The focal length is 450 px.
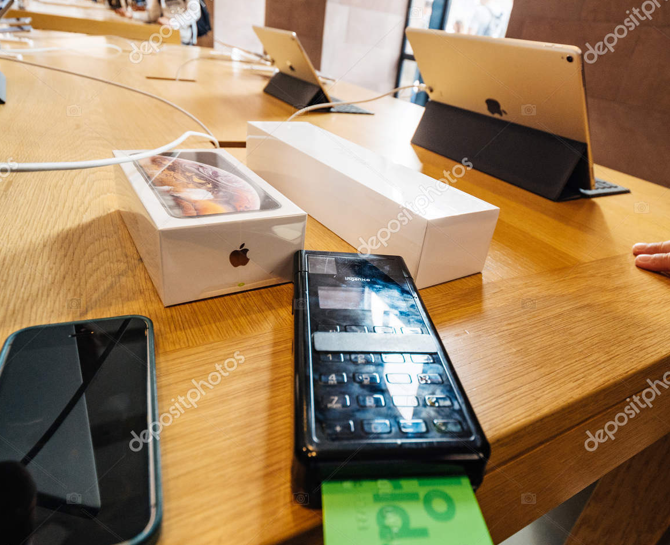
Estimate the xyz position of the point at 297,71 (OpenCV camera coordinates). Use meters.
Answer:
(-0.10, -0.56, 1.29)

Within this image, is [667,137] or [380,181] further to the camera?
[667,137]

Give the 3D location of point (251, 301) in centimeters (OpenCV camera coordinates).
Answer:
(-7, 3, 41)

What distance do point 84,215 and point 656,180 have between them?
7.02 feet

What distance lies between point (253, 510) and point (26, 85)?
1272 mm

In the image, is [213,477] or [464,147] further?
[464,147]

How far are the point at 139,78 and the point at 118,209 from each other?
3.44 ft

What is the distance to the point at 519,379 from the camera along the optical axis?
1.10 ft

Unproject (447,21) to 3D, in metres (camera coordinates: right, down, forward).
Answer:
(0.80, -1.76, 3.18)

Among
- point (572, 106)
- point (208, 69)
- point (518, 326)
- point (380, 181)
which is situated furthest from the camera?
point (208, 69)

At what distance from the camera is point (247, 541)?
0.71 feet

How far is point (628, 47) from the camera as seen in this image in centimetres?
185

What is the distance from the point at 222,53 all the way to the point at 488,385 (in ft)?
8.38

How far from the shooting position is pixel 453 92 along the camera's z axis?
84 centimetres

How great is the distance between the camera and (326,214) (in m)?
0.53

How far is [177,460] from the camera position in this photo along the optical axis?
25 cm

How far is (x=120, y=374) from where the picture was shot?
293 mm

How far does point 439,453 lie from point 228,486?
0.37 ft

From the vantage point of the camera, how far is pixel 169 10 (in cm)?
326

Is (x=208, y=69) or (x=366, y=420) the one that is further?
(x=208, y=69)

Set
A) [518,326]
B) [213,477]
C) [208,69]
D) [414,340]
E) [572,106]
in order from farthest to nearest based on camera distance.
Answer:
[208,69] → [572,106] → [518,326] → [414,340] → [213,477]

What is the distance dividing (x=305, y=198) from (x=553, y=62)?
0.38 meters

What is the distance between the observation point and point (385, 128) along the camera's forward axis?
3.51 feet
